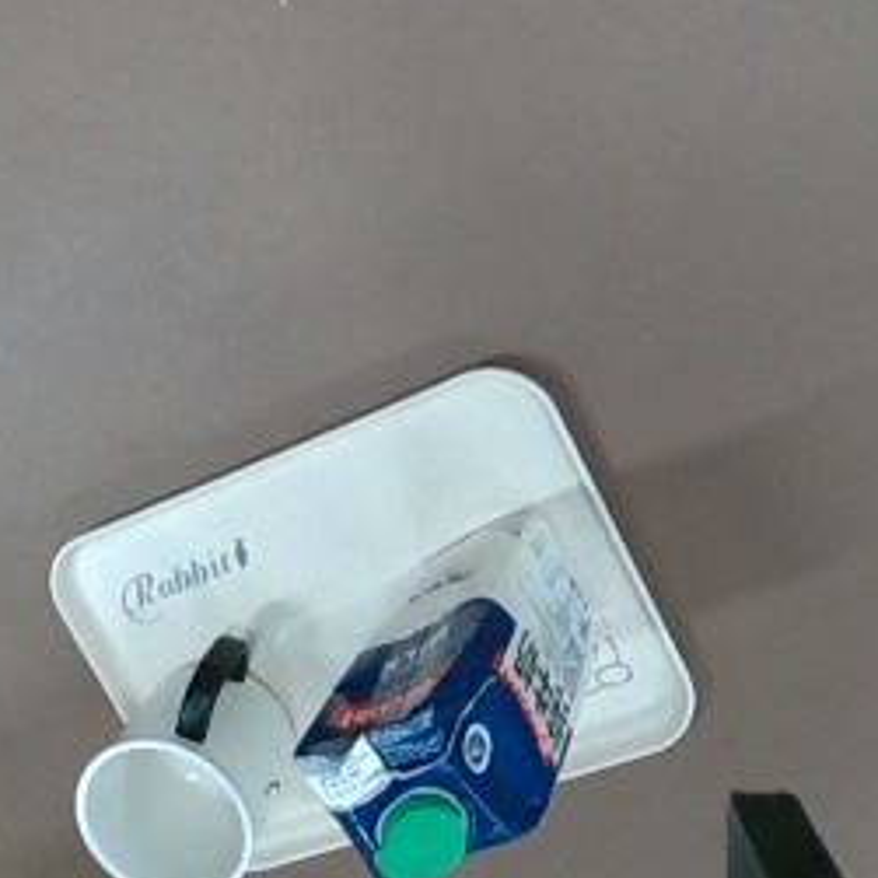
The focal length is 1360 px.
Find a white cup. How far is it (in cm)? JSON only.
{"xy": [173, 799], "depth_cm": 69.5}
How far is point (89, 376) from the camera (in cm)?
70.9
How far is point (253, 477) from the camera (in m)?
0.70
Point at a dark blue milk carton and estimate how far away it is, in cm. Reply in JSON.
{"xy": [435, 746], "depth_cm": 47.5}
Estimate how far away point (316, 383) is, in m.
0.68
